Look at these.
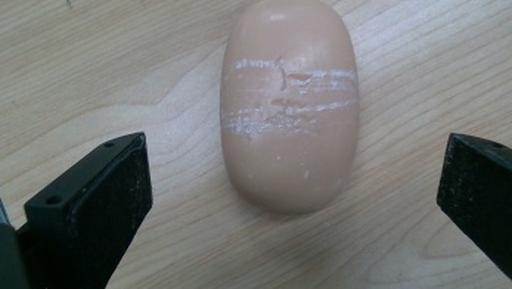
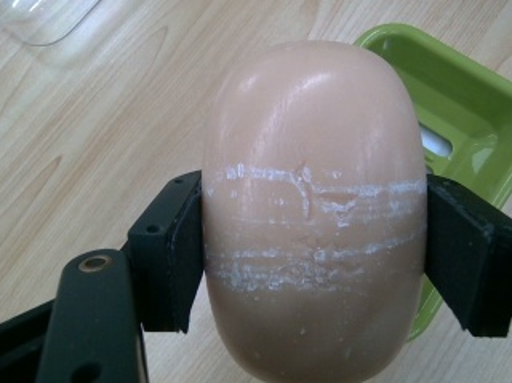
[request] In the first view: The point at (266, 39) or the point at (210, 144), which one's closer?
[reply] point at (266, 39)
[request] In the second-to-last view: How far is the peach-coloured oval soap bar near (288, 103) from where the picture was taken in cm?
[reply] 12.5
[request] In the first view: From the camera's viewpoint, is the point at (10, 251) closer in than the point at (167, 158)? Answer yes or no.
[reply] yes
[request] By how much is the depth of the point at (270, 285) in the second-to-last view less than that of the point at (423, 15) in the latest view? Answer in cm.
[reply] 4.7
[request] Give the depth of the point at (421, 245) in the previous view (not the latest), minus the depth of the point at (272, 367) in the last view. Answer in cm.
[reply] 6.2
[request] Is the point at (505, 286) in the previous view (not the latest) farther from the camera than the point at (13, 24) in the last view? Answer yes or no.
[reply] no
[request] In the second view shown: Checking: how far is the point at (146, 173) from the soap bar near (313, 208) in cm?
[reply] 14.3
